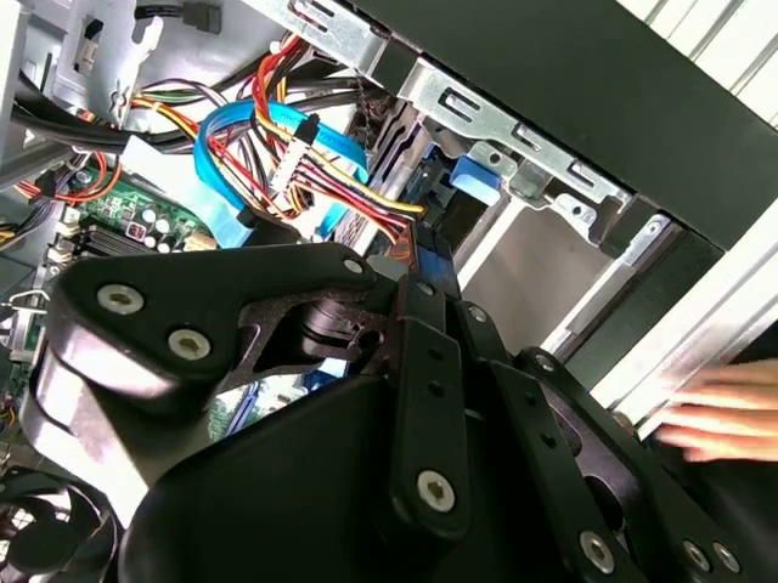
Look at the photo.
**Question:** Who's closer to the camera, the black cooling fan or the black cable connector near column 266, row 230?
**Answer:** the black cable connector

